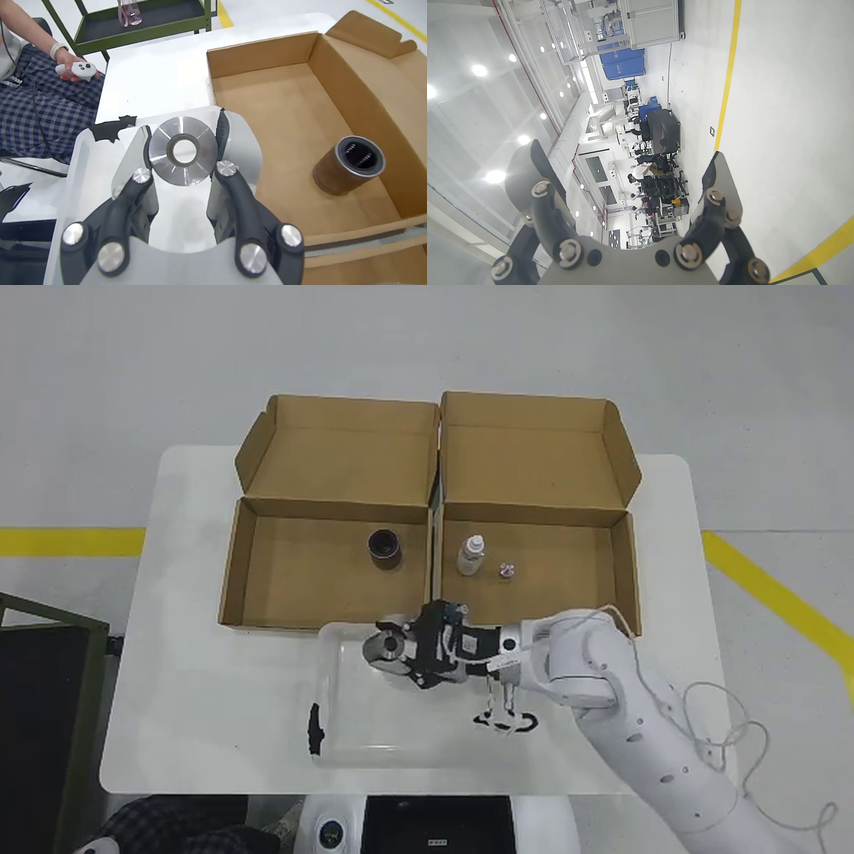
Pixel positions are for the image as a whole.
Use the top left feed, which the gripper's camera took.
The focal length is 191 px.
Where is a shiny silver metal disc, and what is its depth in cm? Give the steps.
Location: (183, 173)
Endpoints: (183, 116), (183, 185)
Apparent size = 185 - 116 = 69 px
Physical size: about 3.8 cm
Depth = focal length * physical size / apparent size = 191 * 3.8 / 69 = 10.5 cm
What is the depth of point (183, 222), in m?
0.26
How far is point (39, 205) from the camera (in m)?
0.54
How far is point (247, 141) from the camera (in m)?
0.10
